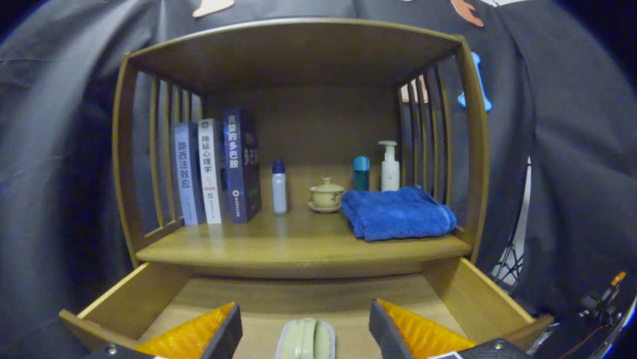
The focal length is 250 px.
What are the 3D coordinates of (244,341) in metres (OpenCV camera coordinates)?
(-0.102, 0.251, 0.259)

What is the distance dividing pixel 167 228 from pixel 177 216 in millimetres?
59

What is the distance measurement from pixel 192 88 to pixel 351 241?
1.741 feet

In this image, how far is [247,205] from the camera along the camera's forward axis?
49.8cm

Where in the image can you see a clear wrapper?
[306,345]

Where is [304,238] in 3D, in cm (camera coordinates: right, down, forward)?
(-2.2, 10.9, 39.2)

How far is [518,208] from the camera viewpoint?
2.514ft

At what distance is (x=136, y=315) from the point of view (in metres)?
0.233

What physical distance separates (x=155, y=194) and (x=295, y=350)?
376mm

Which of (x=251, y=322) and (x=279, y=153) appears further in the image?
(x=279, y=153)

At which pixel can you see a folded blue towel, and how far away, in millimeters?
[397, 214], 370 millimeters

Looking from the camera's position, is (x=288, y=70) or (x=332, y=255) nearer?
(x=332, y=255)

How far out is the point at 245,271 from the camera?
43.2 centimetres

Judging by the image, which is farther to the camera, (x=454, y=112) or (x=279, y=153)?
(x=454, y=112)

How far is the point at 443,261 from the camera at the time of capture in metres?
0.365

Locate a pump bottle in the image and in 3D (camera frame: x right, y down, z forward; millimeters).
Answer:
(389,167), at (165, -36, 567)

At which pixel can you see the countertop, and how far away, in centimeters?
[302,245], 36.2 centimeters

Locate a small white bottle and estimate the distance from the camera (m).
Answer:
(278, 187), 0.555 m

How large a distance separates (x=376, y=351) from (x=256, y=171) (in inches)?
20.25

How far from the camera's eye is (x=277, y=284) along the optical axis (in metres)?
0.426

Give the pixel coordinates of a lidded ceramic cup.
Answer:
[326, 196]

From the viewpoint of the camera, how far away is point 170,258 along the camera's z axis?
29.6 cm

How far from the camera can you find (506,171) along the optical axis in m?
0.740
